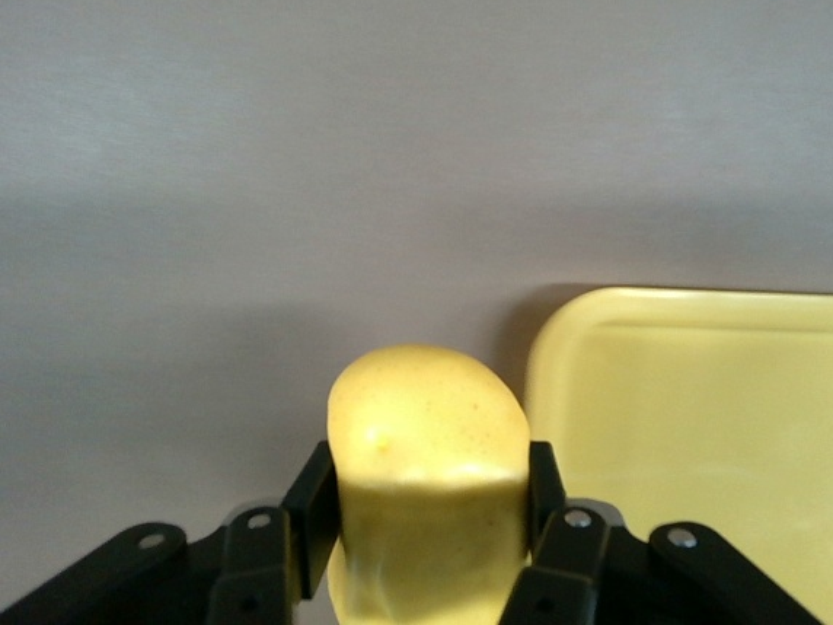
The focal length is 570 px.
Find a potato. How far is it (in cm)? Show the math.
Position in the image: (428, 471)
Edge pixels: (338, 484), (527, 487)
Size in pixels = √((527 − 338)² + (487 − 484)²) = 189 px
Physical size ≈ 4.5 cm
Distance = focal length × physical size / size in pixels = 570 × 4.5 / 189 = 13.6 cm
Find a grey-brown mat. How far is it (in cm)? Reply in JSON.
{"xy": [291, 143], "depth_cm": 23.6}
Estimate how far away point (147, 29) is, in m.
0.225
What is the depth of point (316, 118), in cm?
23.5
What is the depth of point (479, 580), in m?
0.132
